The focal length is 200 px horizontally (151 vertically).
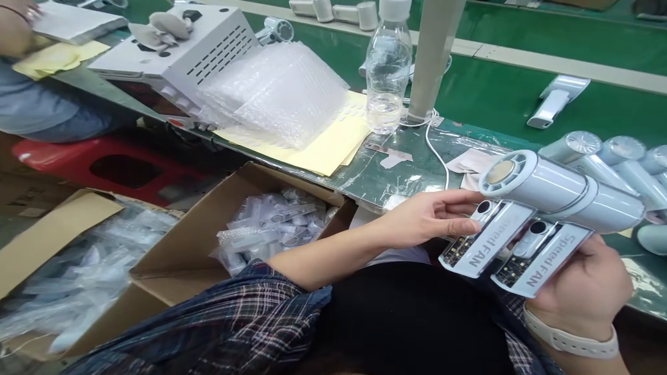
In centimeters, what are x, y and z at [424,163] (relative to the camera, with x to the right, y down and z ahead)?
(16.7, -5.9, 34.8)

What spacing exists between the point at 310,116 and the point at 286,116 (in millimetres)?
47

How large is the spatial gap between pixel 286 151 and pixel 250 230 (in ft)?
1.89

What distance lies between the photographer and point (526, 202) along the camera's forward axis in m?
0.14

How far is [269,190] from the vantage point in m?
0.97

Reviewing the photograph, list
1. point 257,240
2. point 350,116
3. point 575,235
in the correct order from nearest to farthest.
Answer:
point 575,235 → point 350,116 → point 257,240

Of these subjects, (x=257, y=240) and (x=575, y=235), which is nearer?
(x=575, y=235)

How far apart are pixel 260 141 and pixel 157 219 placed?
2.818 ft

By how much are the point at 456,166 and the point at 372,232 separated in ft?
0.80

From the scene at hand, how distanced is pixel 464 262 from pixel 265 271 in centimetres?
24.2

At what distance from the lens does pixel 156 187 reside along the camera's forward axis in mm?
1545

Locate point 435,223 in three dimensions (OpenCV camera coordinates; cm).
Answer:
(9.5, 4.5, 17.0)

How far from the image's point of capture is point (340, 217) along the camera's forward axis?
2.039 ft

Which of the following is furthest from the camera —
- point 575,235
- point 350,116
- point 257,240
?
point 257,240

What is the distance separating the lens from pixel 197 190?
1484 millimetres

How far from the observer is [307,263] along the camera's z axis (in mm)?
254

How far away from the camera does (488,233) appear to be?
0.15 m

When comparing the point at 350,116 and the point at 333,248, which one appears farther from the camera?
the point at 350,116

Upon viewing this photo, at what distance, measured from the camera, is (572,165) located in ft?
0.83

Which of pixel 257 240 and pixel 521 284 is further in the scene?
pixel 257 240

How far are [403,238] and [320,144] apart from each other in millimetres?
310

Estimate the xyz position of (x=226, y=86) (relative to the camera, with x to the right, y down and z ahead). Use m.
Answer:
(-0.175, -0.226, 0.418)

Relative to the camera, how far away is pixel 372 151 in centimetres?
38.7
